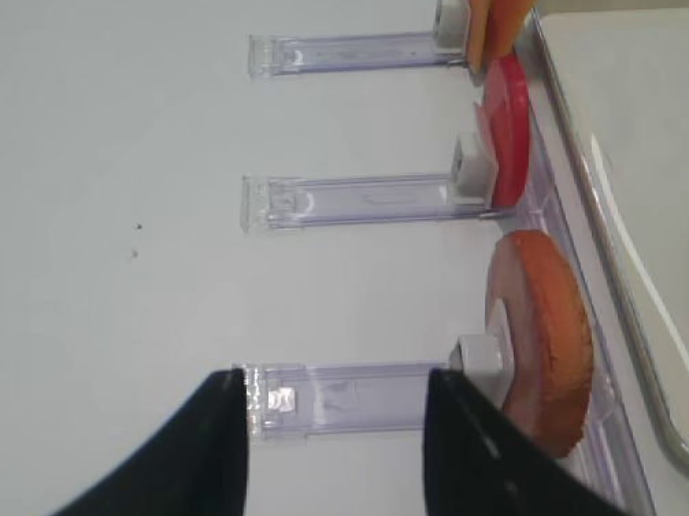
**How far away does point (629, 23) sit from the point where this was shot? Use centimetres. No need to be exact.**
I'd estimate 49 centimetres.

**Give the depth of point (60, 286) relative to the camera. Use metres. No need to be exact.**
Maybe 0.38 metres.

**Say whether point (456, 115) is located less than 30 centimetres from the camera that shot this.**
nope

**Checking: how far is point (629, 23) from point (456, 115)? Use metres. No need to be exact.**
Around 0.16 metres.

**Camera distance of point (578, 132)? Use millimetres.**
Somewhere near 431 millimetres.

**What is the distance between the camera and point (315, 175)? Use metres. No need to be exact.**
About 0.42 metres from the camera.

